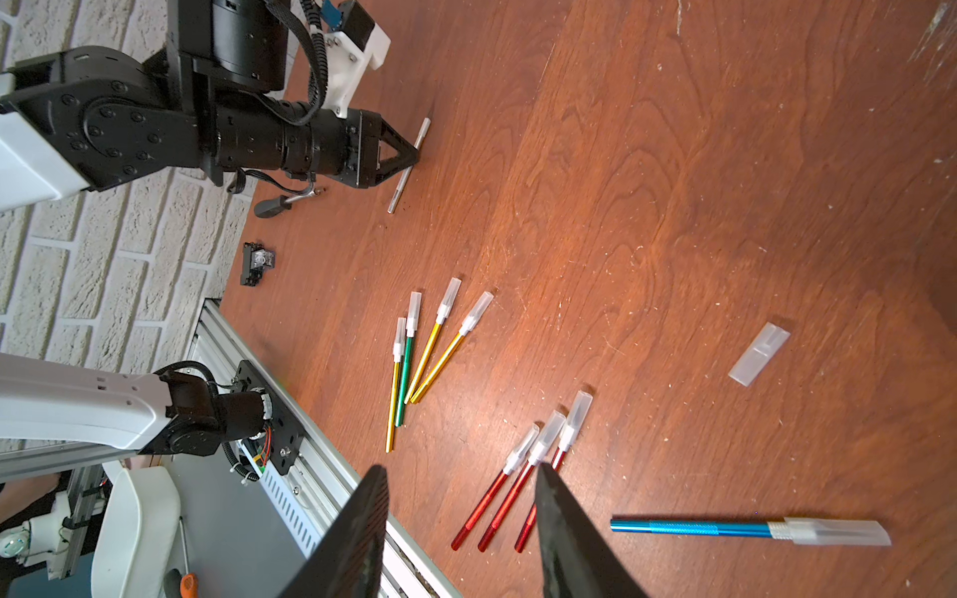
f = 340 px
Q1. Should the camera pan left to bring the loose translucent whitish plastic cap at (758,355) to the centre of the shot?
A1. No

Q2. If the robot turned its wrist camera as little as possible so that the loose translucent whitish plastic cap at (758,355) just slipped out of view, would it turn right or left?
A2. Left

